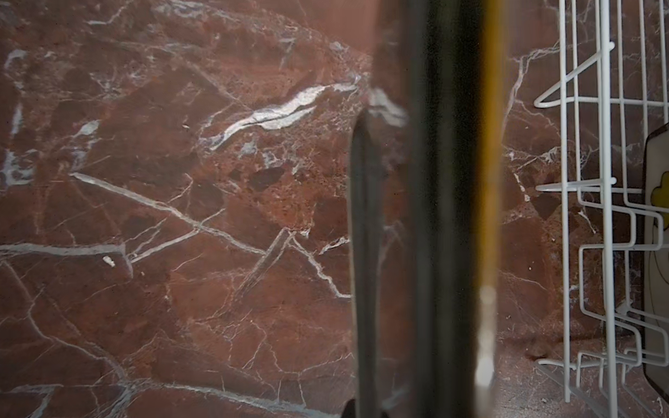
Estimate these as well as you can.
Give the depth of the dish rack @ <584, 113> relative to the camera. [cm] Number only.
32.4
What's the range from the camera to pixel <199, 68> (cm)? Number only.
30.5
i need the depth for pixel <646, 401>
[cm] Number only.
31.9
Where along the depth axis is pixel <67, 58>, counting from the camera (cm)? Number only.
30.1
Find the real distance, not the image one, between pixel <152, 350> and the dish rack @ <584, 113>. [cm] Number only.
42.1
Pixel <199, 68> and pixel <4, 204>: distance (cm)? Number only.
15.7
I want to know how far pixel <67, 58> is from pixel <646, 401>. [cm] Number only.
57.7
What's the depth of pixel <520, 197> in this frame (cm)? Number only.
31.8
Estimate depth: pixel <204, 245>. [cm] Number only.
30.0
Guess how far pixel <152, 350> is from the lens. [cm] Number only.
29.6
